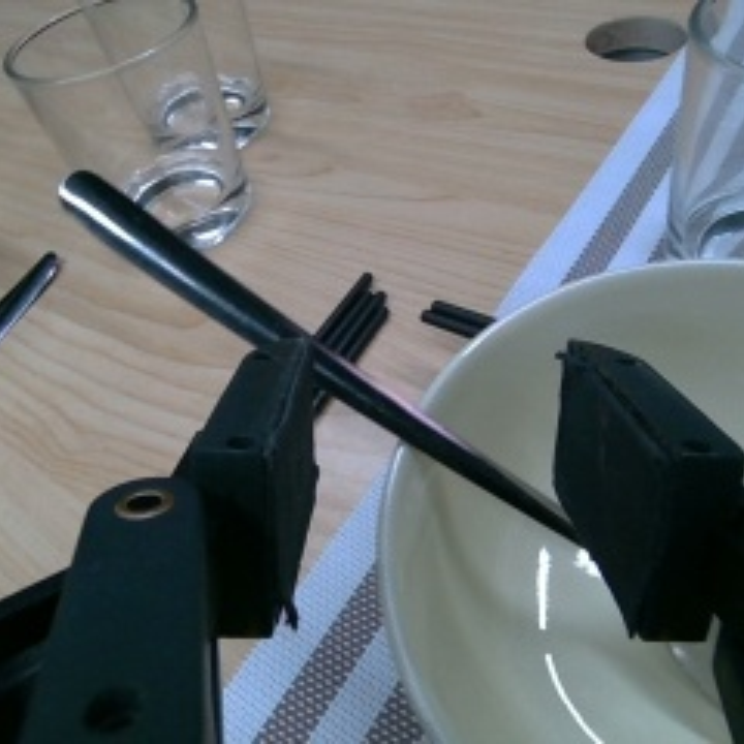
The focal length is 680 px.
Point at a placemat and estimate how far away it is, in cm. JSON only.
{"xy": [314, 689], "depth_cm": 16.6}
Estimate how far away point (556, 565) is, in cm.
16.1
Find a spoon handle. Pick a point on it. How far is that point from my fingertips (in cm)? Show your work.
Where the fingertips would meet: at (435, 411), depth ≈ 11.2 cm
Spoon handle: at (131, 230), depth ≈ 11.2 cm
Ahead = object depth - fingertip depth = 11.2 - 11.2 = 0.0 cm
Right of the fingertips ≈ -5.1 cm
Down from the fingertips ≈ -3.0 cm
Distance = sqrt(ahead^2 + right^2 + down^2) = sqrt(0.0^2 + (-5.1)^2 + (-3.0)^2) = 5.9 cm
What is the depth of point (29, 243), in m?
0.317
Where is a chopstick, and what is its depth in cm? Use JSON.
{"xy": [444, 317], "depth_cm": 20.7}
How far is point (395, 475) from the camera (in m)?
0.124
